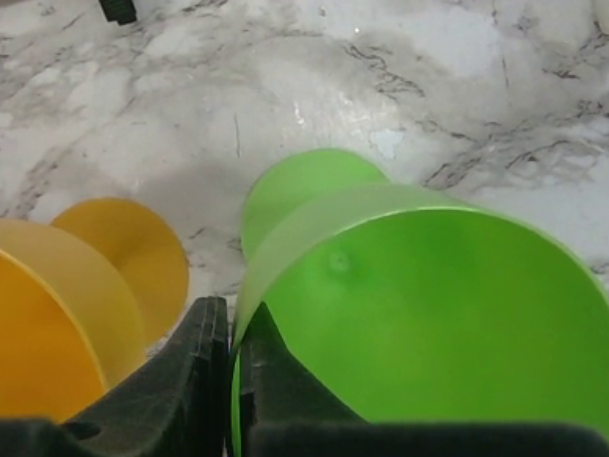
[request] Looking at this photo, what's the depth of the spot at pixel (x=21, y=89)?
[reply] 10.7 in
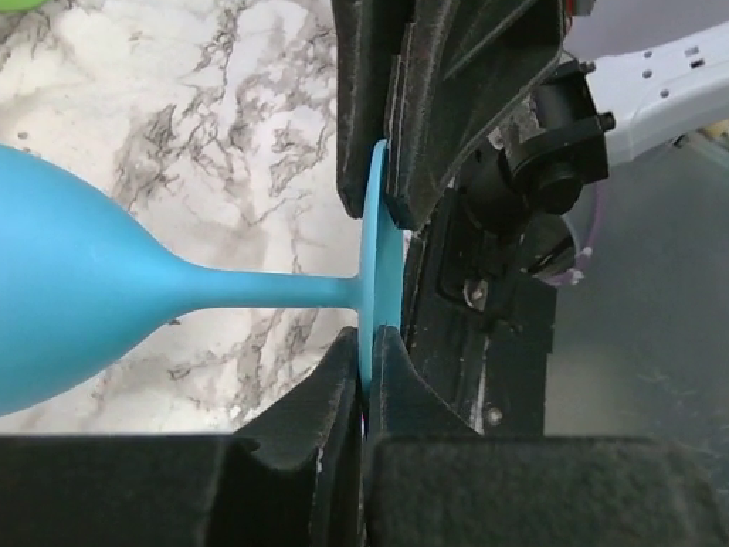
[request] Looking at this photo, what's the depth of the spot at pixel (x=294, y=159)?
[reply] 17.5 in
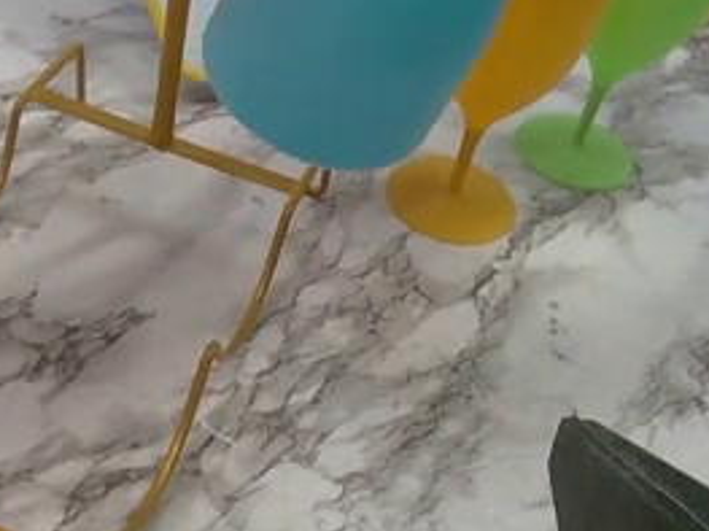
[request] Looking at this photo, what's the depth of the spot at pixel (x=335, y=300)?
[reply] 20.9 in
